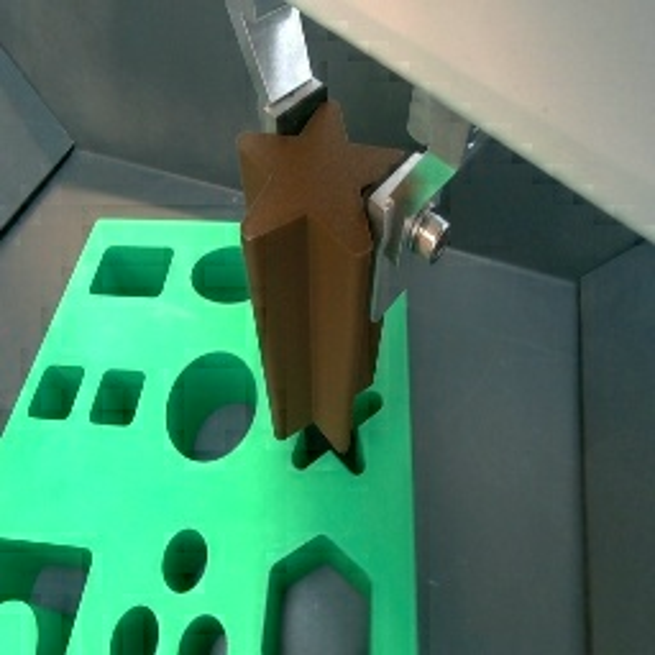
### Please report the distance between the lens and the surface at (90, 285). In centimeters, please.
27.4

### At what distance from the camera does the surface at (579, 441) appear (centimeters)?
26.1

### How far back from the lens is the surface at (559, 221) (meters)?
0.298

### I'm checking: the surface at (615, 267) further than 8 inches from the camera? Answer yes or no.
Yes

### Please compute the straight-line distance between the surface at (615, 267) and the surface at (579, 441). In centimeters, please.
10.4

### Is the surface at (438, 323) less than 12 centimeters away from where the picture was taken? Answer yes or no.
No

